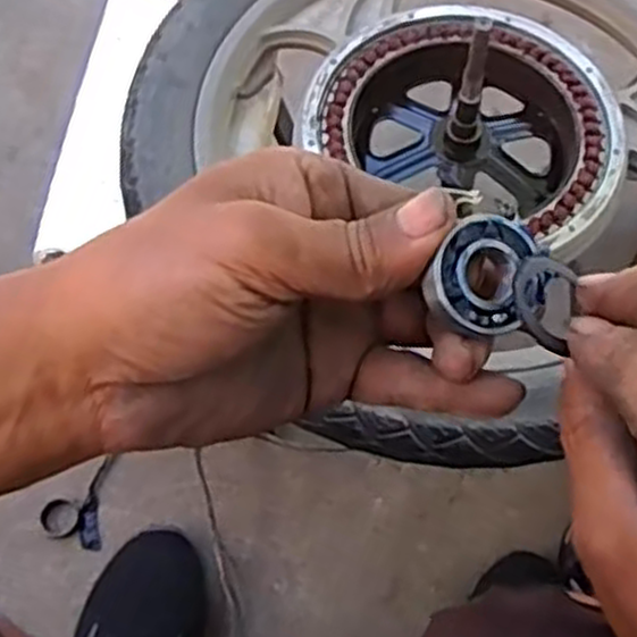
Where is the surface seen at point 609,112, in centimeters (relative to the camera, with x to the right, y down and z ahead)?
(20.1, -14.1, 57.9)

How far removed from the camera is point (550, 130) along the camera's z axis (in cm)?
60.6

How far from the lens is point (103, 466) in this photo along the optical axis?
782 mm

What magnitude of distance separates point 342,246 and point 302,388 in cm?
5.6

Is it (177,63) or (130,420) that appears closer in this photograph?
(130,420)

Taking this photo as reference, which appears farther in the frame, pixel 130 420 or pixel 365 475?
pixel 365 475

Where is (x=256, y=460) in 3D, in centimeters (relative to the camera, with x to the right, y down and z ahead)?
(-5.5, 13.0, 78.3)

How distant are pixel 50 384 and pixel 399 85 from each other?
0.448 meters

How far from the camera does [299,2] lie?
2.053ft

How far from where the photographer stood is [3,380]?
0.755 feet

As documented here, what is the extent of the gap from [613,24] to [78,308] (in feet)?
1.757

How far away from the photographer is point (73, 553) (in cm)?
75.5

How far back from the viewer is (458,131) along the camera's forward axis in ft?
1.859

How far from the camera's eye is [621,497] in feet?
0.719

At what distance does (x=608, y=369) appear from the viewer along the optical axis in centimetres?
21.2

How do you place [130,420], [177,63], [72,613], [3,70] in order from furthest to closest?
[3,70], [72,613], [177,63], [130,420]

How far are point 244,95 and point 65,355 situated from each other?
0.414m

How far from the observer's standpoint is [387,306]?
274 millimetres

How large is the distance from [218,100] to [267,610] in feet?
1.382

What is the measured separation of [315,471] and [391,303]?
20.82 inches

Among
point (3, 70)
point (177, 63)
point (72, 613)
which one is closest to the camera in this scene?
point (177, 63)

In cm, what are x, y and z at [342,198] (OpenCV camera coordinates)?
(0.8, -3.6, 25.8)
